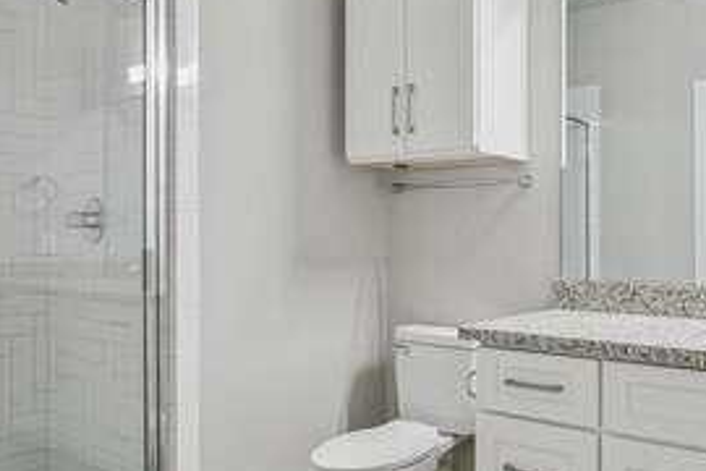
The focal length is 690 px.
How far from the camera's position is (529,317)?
6.70ft

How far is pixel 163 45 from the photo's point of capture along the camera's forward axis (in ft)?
7.53

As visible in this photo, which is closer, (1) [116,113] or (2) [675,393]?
(2) [675,393]

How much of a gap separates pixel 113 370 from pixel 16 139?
77cm

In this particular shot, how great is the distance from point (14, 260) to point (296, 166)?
920 millimetres

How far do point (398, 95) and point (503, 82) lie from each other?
14.7 inches

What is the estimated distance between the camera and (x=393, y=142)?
2.42 meters

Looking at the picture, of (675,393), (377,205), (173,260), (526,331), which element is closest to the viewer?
(675,393)

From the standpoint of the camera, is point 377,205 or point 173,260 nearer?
point 173,260

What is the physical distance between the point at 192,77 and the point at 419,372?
1249 mm

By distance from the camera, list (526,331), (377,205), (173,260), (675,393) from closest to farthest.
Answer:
(675,393) < (526,331) < (173,260) < (377,205)

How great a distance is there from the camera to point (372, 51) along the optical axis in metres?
2.50

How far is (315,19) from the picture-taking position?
265cm

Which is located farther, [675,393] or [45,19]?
[45,19]

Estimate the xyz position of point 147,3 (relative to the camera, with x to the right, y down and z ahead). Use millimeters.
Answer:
(-604, -720, 2282)

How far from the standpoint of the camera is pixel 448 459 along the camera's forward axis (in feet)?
8.33

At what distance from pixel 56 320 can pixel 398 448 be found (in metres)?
1.17

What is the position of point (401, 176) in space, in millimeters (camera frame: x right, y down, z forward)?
(224, -241, 2818)

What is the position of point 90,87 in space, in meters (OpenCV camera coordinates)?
(-0.79, -0.47, 2.35)

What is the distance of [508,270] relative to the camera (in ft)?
7.98

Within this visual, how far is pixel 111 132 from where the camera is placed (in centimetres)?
233

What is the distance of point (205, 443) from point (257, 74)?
124 centimetres

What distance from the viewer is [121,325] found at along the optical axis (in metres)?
2.35
